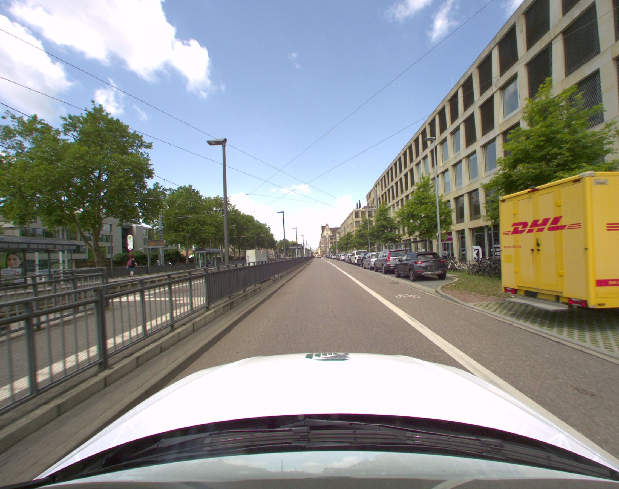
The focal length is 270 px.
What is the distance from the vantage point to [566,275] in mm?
4702

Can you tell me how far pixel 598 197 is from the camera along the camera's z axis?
4.36 metres

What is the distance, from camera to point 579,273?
4470mm

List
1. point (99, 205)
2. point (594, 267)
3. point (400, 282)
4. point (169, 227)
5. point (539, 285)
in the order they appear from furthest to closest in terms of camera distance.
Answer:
1. point (169, 227)
2. point (99, 205)
3. point (400, 282)
4. point (539, 285)
5. point (594, 267)

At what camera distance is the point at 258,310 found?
6.90m

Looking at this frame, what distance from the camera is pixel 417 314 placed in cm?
599

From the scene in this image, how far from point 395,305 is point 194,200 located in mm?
52617

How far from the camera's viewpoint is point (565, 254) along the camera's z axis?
473 cm

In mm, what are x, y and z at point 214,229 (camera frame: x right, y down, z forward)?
(-19085, -2889, 54628)

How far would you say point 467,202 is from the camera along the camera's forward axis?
88.7 feet

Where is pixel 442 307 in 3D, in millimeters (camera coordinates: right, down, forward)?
(3513, 1638, 6769)

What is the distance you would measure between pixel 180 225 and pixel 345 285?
47530 mm

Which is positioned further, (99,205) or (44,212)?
(99,205)

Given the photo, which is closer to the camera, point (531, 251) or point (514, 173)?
point (531, 251)

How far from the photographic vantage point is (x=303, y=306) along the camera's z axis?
734 centimetres

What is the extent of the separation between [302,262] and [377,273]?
19.1 m

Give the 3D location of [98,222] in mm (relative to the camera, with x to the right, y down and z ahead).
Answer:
(-21855, -2171, 28854)

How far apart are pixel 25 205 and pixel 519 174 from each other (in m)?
36.9

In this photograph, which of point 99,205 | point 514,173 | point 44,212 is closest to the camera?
point 514,173

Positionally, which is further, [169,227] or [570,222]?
[169,227]

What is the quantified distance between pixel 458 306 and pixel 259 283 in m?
7.26

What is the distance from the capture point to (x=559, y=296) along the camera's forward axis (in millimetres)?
4831

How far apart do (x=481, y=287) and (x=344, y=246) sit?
210 ft
